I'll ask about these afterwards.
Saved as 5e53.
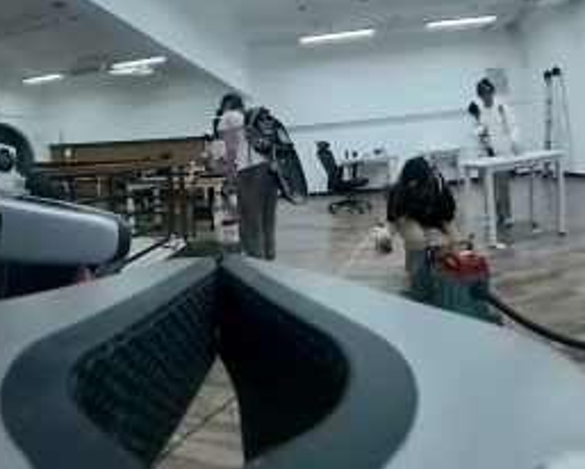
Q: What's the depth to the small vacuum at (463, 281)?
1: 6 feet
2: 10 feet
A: 1
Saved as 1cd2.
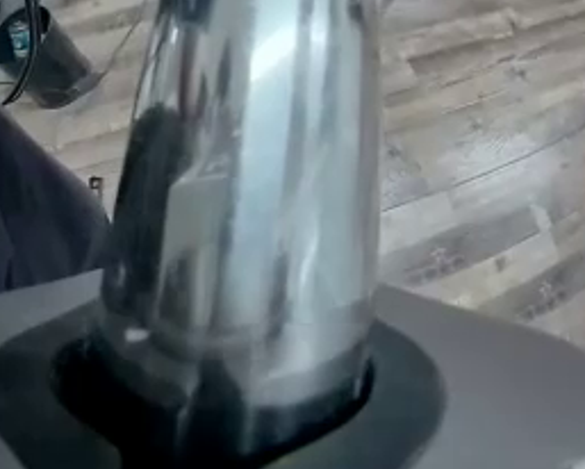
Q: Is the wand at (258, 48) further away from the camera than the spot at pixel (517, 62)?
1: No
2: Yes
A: 1
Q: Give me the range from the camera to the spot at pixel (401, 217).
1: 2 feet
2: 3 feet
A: 2
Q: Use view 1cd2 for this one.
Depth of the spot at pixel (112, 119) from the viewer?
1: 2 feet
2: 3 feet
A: 2
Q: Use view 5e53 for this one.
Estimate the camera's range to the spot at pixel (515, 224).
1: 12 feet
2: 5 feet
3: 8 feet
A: 1
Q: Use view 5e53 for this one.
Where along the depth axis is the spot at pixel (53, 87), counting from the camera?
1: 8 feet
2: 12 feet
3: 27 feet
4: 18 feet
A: 4
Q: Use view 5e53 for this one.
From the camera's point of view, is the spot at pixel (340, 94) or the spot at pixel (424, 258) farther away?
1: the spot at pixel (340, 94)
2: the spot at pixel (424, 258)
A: 1
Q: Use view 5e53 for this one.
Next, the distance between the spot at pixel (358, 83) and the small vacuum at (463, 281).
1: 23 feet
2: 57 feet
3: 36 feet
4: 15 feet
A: 4
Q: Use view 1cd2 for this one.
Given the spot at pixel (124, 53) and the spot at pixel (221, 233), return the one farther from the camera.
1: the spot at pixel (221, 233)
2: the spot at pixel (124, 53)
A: 2
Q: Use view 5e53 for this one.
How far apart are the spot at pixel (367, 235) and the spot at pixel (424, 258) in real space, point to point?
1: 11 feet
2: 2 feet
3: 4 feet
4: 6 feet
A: 4
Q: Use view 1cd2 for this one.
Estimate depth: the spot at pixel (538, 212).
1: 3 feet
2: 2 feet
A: 1
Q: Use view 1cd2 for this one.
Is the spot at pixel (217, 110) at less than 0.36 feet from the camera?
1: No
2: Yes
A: 2
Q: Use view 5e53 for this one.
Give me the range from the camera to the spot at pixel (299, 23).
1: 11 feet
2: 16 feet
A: 2
